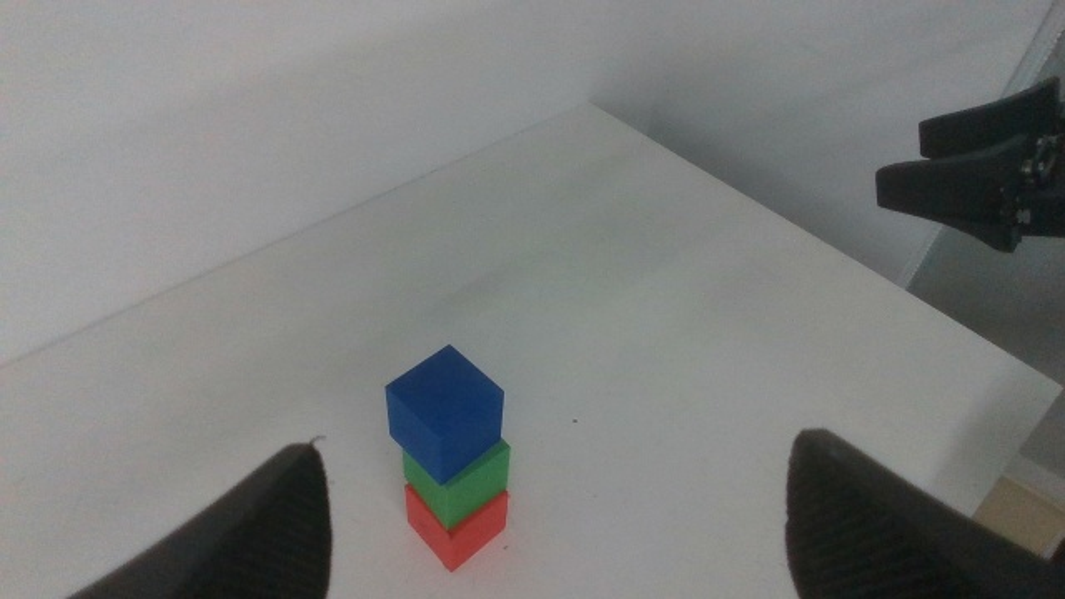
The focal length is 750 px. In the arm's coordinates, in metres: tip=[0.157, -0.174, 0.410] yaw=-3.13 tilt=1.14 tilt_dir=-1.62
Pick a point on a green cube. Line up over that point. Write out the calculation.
Green cube: at (453, 498)
Where the gripper would land: below the image
Gap right in the image: about -0.019 m
Gap up in the image: about 0.171 m
Image right, in the arm's axes = (cos(yaw), sin(yaw)) = (cos(-3.13), sin(-3.13)) = (-1.000, -0.012)
Image up, in the arm's axes = (-sin(yaw), cos(yaw)) = (0.012, -1.000)
Move = gap right * image right + gap up * image up = -0.019 * (-1.000, -0.012) + 0.171 * (0.012, -1.000) = (0.021, -0.171) m
New position = tip + move = (0.157, -0.174) + (0.021, -0.171) = (0.178, -0.345) m
Length of the move = sqrt(0.021^2 + (-0.171)^2) = 0.172 m
Lined up before moving (within 0.02 m)? 0.172 >= 0.02, so no
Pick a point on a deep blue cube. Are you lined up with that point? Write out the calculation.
Deep blue cube: at (445, 400)
Where the gripper would land: below the image
Gap right in the image: about -0.027 m
Gap up in the image: about 0.197 m
Image right, in the arm's axes = (cos(yaw), sin(yaw)) = (cos(-3.13), sin(-3.13)) = (-1.000, -0.012)
Image up, in the arm's axes = (-sin(yaw), cos(yaw)) = (0.012, -1.000)
Move = gap right * image right + gap up * image up = -0.027 * (-1.000, -0.012) + 0.197 * (0.012, -1.000) = (0.029, -0.197) m
New position = tip + move = (0.157, -0.174) + (0.029, -0.197) = (0.186, -0.371) m
Length of the move = sqrt(0.029^2 + (-0.197)^2) = 0.199 m
Lined up (within 0.02 m)? 0.199 >= 0.02, so no
